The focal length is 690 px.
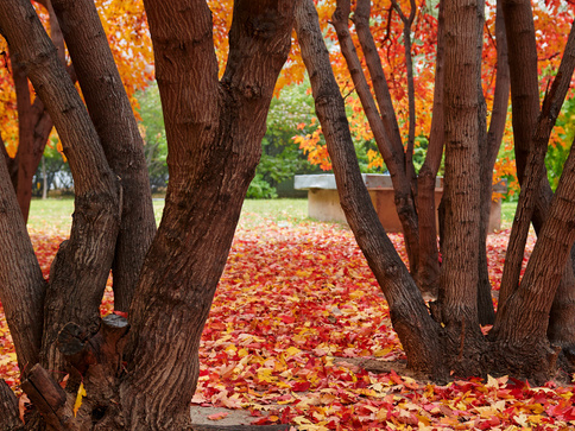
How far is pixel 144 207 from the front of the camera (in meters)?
2.84

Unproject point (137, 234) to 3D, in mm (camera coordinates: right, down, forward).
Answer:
(-600, 81, 2819)

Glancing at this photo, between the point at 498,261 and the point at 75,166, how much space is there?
783cm

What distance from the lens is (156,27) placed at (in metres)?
2.28

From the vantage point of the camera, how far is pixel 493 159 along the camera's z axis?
4889 millimetres

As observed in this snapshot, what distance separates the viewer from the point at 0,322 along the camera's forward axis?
229 inches

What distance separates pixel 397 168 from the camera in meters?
5.67

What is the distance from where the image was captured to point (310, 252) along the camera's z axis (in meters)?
10.7

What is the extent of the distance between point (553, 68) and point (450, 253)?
8813mm

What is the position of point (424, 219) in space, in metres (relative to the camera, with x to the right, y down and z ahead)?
(1.14, 0.03, 5.73)

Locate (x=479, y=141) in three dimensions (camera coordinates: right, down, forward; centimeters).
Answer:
(110, -42, 397)

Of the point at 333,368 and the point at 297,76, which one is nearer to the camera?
the point at 333,368

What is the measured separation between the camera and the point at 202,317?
253cm

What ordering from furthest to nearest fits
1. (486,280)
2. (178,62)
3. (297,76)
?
(297,76)
(486,280)
(178,62)

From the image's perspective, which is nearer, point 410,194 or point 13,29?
point 13,29

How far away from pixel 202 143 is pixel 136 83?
9100 millimetres

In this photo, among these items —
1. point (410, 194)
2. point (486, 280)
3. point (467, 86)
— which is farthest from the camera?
point (410, 194)

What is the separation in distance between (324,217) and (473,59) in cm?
1316

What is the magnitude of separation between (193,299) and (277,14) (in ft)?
3.30

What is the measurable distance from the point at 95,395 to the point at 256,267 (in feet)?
21.4

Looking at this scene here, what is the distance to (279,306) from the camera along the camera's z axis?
6.28 meters

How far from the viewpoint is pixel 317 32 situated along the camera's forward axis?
13.4 feet

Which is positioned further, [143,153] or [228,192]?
[143,153]
